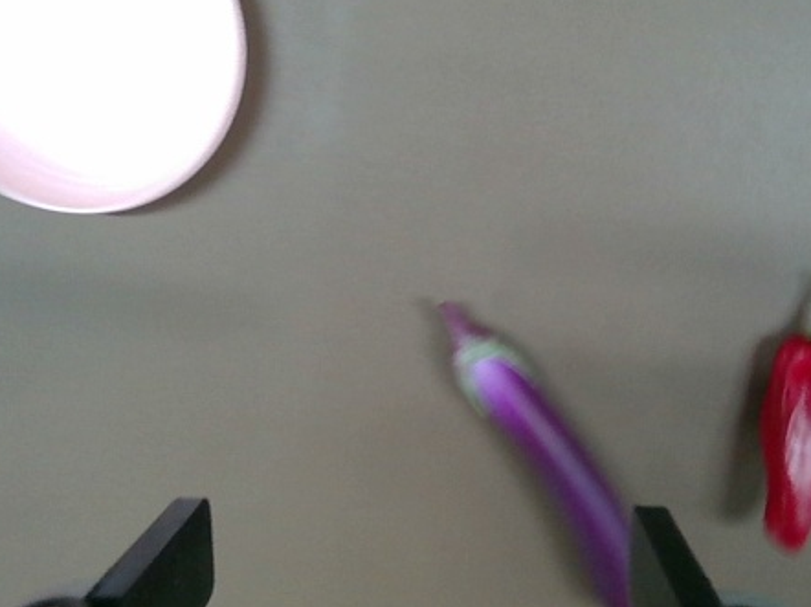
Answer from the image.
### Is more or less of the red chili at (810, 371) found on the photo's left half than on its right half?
Less

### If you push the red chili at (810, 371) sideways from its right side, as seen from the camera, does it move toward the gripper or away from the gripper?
Toward the gripper

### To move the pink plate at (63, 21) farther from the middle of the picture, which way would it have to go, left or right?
Left

